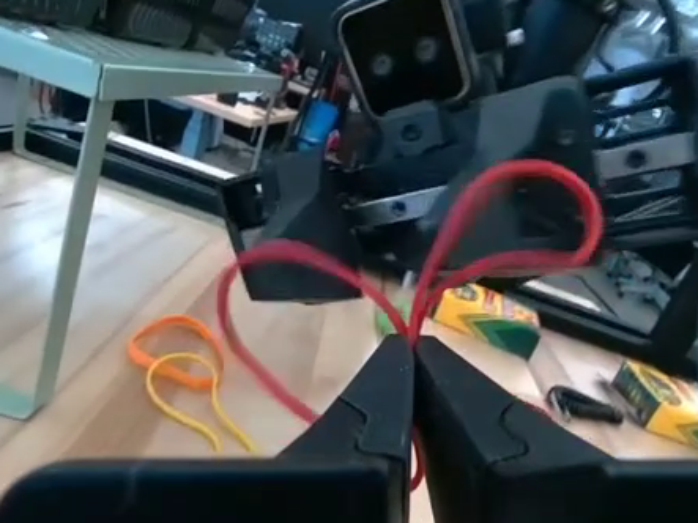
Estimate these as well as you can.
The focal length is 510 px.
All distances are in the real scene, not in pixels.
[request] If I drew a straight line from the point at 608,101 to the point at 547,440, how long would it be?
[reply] 14.2 cm
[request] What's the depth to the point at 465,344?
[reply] 44.4 cm
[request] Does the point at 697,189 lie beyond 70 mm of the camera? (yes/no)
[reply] Yes
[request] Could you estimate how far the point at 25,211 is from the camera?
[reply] 40.2 cm
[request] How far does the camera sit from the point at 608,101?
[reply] 16.5 cm
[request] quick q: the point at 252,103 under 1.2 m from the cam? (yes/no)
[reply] No
